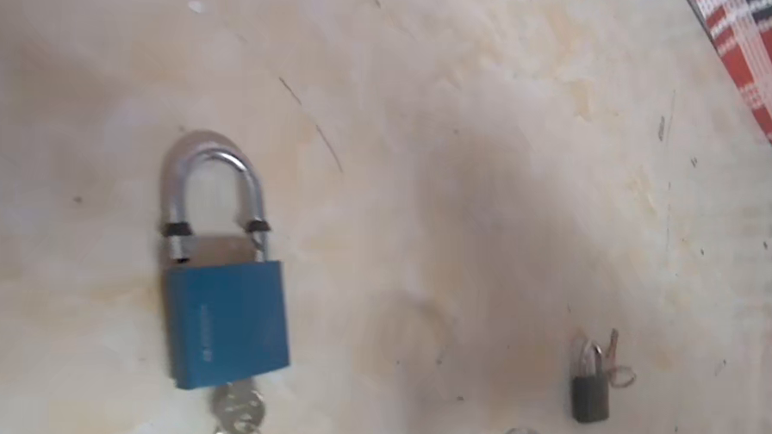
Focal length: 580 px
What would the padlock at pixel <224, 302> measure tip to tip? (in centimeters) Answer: 8.6 cm
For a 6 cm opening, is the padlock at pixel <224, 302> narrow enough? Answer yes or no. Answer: yes
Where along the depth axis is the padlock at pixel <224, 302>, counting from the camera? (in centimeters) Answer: 20.3 cm
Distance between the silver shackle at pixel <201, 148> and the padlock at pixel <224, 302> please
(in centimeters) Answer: 5.5 cm
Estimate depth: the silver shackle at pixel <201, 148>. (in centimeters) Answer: 21.5 cm
